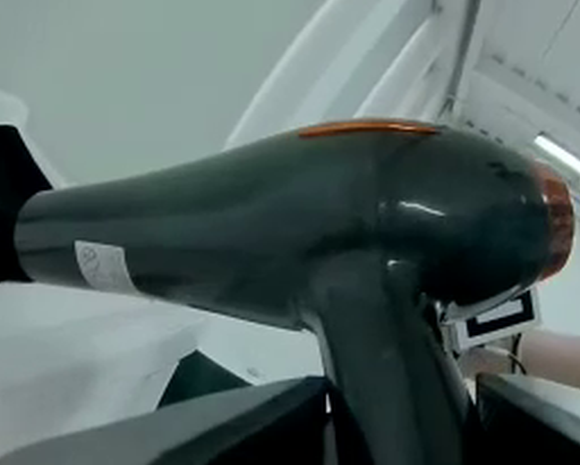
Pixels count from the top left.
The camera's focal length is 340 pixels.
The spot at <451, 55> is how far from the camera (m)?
About 2.475 meters.
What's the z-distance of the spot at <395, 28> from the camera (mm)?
1764 millimeters from the camera.
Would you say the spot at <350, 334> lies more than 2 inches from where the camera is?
yes
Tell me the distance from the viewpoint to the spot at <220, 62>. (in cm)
Roughly 104.1 centimeters.
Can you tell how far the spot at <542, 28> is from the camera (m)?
1.725 meters from the camera.
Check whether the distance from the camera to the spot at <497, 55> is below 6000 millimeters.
yes
